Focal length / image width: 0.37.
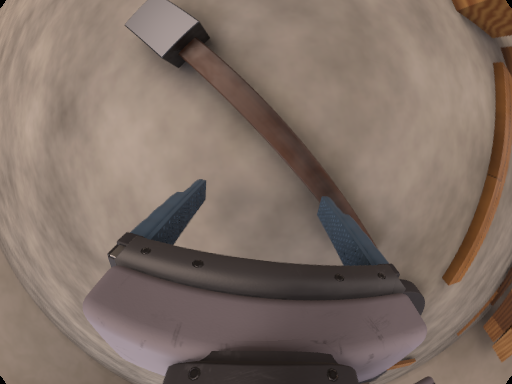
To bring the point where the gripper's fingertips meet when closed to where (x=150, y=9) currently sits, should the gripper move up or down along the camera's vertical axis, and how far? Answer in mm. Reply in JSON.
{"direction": "up", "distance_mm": 232}

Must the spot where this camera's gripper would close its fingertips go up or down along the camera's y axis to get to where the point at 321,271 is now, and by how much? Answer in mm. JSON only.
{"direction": "down", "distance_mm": 27}

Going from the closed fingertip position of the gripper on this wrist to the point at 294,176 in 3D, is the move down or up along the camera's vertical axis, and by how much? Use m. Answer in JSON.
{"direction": "up", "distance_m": 0.027}

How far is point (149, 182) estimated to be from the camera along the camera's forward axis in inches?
10.19

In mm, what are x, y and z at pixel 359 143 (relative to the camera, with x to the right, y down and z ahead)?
(142, -67, 229)

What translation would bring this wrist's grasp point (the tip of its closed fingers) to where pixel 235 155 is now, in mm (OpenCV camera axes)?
(-35, -54, 34)

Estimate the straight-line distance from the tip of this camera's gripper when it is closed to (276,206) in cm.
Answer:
6.1

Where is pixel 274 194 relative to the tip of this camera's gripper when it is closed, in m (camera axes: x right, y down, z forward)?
(0.017, -0.003, 0.050)

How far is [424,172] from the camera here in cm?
23.5

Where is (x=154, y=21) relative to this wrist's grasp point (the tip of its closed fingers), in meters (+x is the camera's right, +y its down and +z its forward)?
(-0.129, -0.210, -0.071)

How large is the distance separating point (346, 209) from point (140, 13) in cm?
37.7

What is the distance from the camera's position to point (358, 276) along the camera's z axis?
70 mm

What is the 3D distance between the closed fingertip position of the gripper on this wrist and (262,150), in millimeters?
67

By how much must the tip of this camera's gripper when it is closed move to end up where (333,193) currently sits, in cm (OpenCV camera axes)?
(8.8, -0.5, 1.5)

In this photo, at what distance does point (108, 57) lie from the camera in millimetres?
188

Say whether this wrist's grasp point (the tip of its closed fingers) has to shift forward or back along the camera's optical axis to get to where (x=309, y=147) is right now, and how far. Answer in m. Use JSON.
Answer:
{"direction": "forward", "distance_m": 0.027}

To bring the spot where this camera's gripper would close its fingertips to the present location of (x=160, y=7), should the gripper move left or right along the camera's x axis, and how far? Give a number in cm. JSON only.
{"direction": "left", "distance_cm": 12.4}

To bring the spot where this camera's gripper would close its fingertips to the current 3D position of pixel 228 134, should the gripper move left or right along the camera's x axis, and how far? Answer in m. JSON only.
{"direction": "left", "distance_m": 0.043}
